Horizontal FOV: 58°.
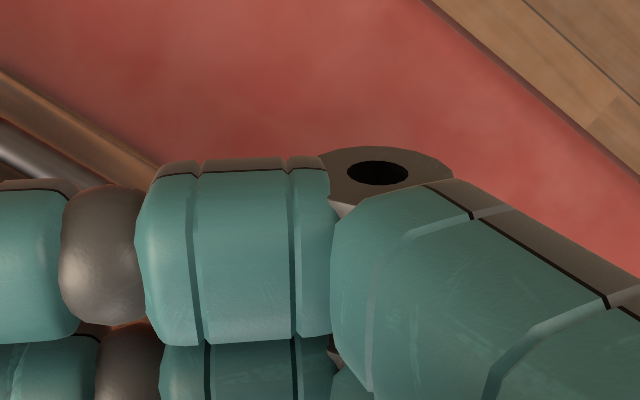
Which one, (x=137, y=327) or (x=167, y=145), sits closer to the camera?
(x=137, y=327)

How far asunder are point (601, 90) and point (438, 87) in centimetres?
90.6

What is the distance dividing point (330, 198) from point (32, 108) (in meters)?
0.192

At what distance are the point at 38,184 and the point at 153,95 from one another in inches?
6.19

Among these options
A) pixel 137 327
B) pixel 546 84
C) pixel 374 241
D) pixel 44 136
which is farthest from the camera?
pixel 546 84

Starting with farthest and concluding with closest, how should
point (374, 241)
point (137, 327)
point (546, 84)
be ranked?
point (546, 84) → point (137, 327) → point (374, 241)

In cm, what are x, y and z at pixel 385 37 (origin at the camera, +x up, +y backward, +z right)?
(6.6, -23.6, 2.7)

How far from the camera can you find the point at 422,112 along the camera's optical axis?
25.0 centimetres

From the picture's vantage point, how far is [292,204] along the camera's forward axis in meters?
0.085

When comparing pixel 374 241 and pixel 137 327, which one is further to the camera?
pixel 137 327

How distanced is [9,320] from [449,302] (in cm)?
6.3

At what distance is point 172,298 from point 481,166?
204 millimetres

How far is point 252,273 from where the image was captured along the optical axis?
0.084 metres

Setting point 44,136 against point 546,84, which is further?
point 546,84

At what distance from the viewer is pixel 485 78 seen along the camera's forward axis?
0.246m

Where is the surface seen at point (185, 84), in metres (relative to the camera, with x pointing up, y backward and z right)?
(0.048, -0.239, -0.056)

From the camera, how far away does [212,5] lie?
0.745 ft

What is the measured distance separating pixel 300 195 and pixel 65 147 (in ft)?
0.614

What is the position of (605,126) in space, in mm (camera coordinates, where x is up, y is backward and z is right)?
(133, -1050, 518)

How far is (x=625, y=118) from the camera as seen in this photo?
3.429 ft

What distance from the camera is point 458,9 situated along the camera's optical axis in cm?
95.0

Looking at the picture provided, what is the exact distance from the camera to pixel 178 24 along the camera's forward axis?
9.03 inches

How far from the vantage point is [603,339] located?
0.177 feet
